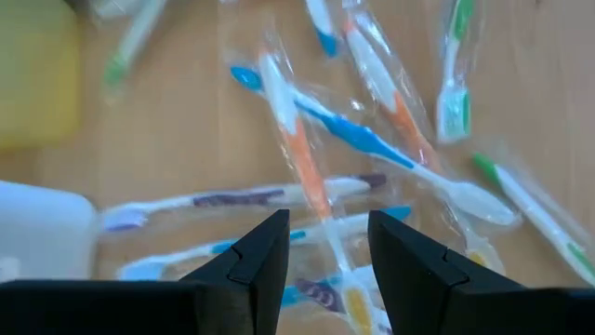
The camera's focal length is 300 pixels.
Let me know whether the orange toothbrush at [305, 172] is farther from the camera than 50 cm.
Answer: no
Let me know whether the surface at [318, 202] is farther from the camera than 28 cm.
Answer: no
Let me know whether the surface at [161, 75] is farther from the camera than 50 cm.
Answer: no
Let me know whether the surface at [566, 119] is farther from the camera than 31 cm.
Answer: no
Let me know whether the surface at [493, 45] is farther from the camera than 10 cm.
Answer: yes
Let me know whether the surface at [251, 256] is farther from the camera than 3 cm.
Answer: yes
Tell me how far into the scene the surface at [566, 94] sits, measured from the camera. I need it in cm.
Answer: 16.9
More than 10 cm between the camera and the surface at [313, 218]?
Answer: yes
